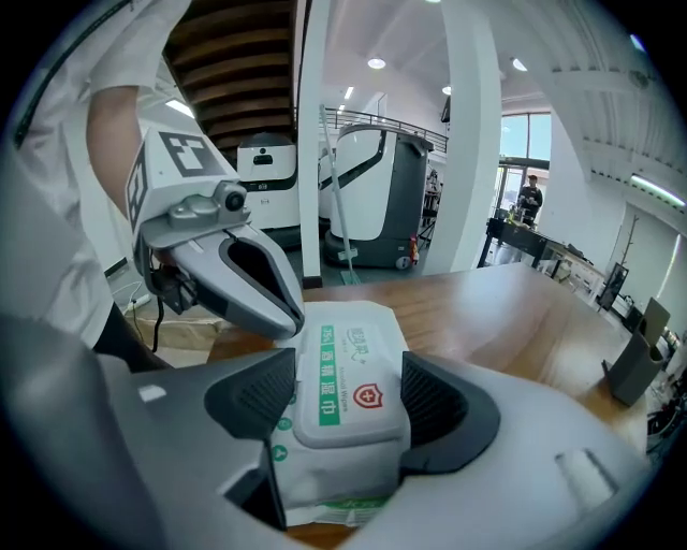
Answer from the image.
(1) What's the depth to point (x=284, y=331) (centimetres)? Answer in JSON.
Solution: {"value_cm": 10.4}
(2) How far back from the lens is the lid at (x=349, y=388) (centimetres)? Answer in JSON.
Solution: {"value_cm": 9.1}
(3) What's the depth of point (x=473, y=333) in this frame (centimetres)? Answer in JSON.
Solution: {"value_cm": 19.3}
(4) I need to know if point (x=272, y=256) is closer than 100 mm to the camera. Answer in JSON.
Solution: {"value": false}
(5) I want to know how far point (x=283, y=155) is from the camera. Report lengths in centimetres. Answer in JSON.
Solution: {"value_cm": 112.2}
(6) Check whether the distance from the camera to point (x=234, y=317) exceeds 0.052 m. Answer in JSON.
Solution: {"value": true}
